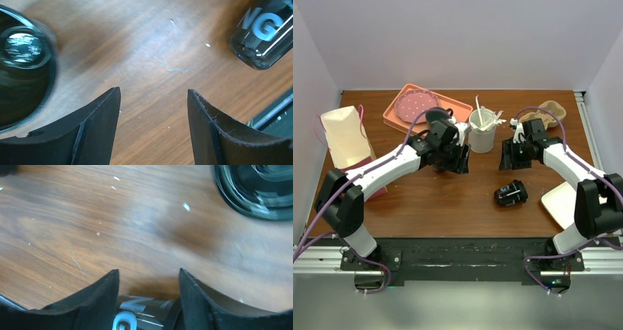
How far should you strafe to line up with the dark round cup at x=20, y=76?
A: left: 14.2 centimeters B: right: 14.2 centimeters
A
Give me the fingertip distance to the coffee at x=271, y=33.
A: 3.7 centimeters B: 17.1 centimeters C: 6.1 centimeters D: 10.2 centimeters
B
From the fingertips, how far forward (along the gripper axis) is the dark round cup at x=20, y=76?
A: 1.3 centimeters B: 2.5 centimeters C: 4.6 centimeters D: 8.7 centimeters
C
